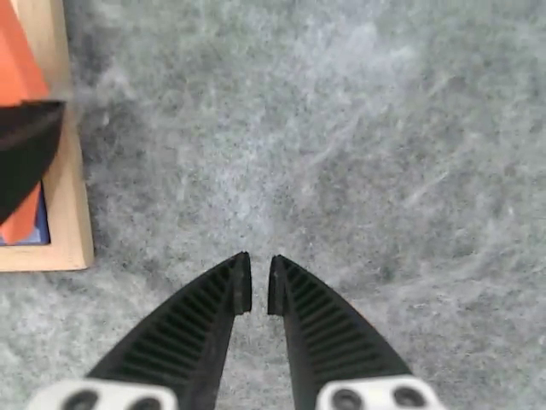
Of the spot at (466, 193) and the spot at (307, 362), which is a longer way from the camera?
A) the spot at (466, 193)
B) the spot at (307, 362)
A
Could you check if the spot at (267, 205) is closer to the camera than 0.3 meters?
A) No
B) Yes
B
Is it the spot at (456, 379) or the spot at (189, 115) that's closer to the camera?
A) the spot at (456, 379)
B) the spot at (189, 115)
B
depth from camera for the spot at (49, 195)
A) 0.07 meters
B) 0.03 meters
C) 0.13 meters
D) 0.02 meters
C
Distance from the spot at (189, 115) to the spot at (456, 379)?
A) 0.15 meters
B) 0.67 meters
C) 1.41 meters
D) 0.32 meters
A
Depth of the spot at (109, 219) from the viewer?
A) 0.34 meters
B) 0.22 meters
C) 0.14 meters
D) 0.53 meters
C
need distance the spot at (267, 205) to the spot at (109, 219)
A) 0.04 meters
B) 0.02 meters
C) 0.03 meters
D) 0.06 meters
D
